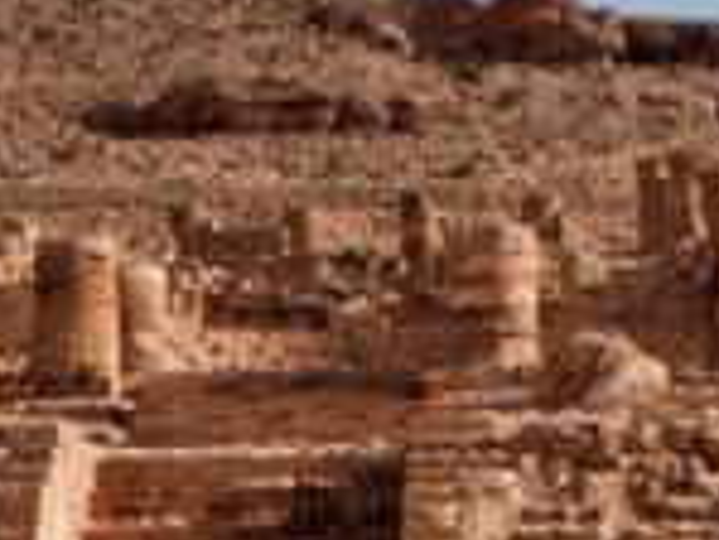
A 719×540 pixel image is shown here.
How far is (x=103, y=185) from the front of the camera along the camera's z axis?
223 feet

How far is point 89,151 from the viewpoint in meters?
77.2

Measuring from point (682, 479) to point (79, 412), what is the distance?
8.11 meters

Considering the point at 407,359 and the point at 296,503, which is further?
the point at 407,359

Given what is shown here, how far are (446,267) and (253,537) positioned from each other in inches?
916

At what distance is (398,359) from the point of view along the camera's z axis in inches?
1594

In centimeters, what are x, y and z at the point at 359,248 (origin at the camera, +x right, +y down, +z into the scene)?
(-1, -26, 5919)

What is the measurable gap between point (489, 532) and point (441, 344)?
15563 mm

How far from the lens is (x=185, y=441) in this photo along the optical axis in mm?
30864

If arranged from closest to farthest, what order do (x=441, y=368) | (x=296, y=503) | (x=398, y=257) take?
(x=296, y=503)
(x=441, y=368)
(x=398, y=257)

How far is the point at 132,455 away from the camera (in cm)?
2699

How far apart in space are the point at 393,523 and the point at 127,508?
1.61 m

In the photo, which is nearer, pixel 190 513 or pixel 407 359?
pixel 190 513

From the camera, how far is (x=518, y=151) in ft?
257

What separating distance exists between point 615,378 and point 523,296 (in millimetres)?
7592

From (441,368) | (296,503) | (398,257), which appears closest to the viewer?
(296,503)

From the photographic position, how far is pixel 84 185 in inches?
2665

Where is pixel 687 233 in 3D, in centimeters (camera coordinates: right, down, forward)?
(349, -39, 5294)

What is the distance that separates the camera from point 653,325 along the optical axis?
42297 millimetres

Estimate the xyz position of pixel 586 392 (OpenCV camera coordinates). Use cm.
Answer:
(140, 77, 3068)

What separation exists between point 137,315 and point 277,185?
28018mm

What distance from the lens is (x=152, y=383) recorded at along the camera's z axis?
3426 cm
